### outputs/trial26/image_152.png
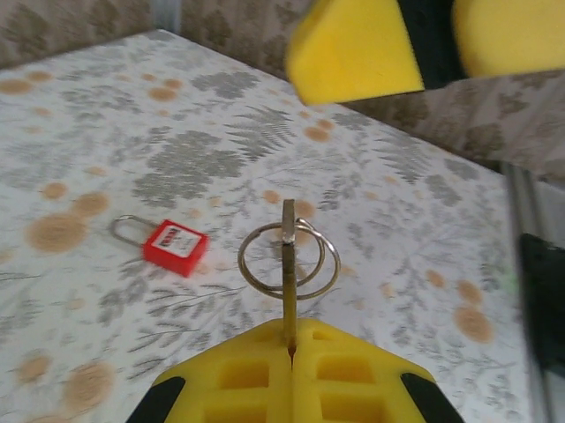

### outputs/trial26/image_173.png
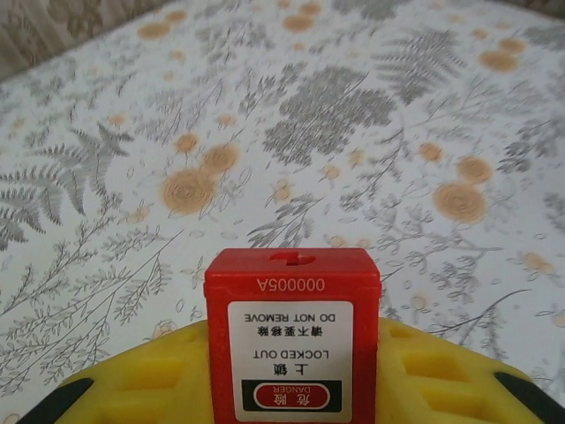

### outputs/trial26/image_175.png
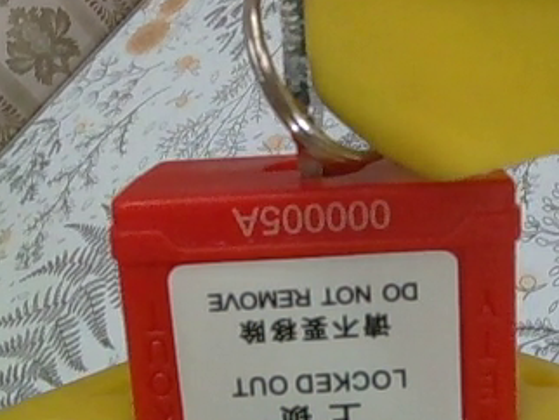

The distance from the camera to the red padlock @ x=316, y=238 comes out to 6.3 cm.
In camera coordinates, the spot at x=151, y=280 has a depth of 6.5 cm.
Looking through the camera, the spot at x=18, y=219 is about 48.3 cm away.
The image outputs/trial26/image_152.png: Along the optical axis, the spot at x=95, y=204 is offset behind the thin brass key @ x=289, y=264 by 26.7 cm.
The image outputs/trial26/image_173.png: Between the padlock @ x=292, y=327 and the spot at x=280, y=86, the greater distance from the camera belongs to the spot at x=280, y=86.
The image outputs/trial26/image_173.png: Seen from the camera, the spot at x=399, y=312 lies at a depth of 22.6 cm.
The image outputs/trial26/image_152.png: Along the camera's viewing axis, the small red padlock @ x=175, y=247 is 29.6 cm out.
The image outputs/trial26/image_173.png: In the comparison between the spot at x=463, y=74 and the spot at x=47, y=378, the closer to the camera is the spot at x=47, y=378.
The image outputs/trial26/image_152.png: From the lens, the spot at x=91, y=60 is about 53.4 cm away.
